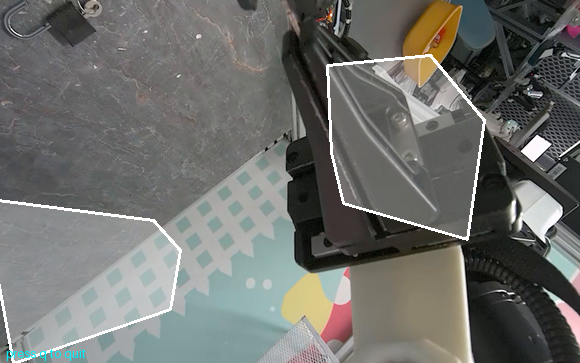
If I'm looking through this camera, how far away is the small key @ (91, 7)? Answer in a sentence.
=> It's about 29.6 centimetres away.
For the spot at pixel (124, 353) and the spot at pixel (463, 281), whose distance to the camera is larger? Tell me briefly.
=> Probably the spot at pixel (124, 353).
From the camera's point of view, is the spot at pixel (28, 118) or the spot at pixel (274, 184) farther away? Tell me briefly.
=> the spot at pixel (274, 184)
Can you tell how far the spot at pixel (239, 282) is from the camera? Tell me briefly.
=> Roughly 68.6 centimetres from the viewpoint.
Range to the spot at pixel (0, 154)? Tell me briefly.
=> Estimated at 34.0 centimetres.
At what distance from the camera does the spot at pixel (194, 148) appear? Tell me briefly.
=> Close to 55.6 centimetres.
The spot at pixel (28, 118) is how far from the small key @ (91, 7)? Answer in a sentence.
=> It comes to 14.0 centimetres.
